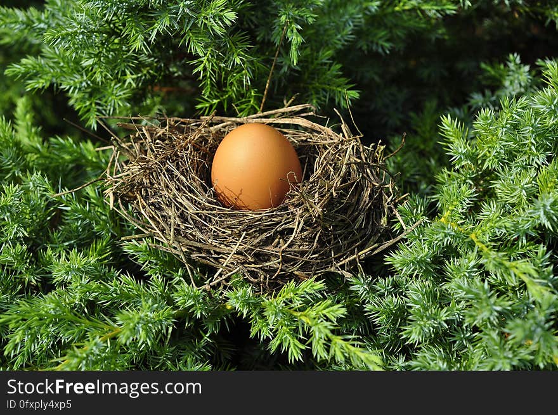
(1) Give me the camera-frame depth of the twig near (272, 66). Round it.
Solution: 17 in.
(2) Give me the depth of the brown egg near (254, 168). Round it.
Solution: 16 in.
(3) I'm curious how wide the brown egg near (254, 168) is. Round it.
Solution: 2 in.
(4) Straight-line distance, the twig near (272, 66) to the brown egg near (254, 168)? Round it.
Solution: 3 in.
